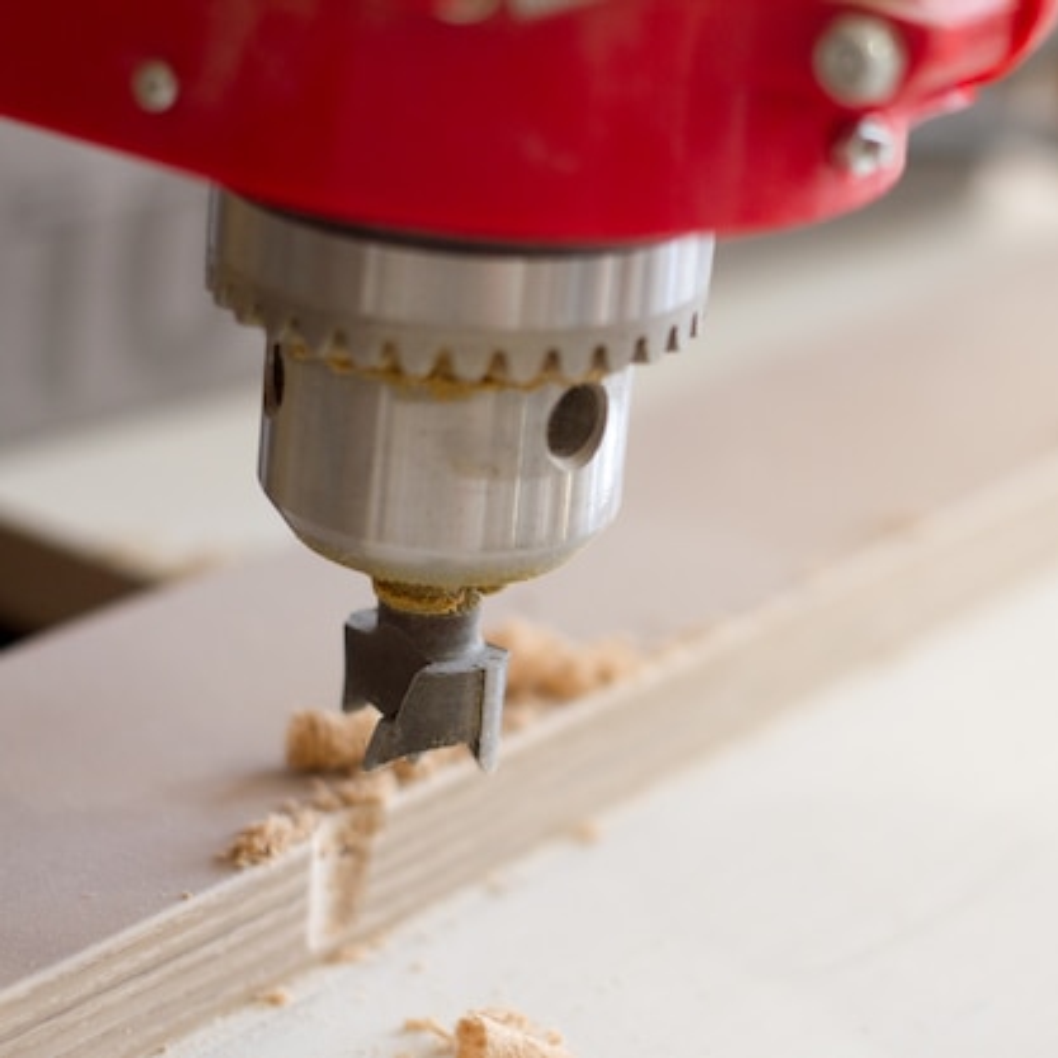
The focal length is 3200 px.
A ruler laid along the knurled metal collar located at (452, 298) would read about fifty-two millimetres.
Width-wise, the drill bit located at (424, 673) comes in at eighteen millimetres.
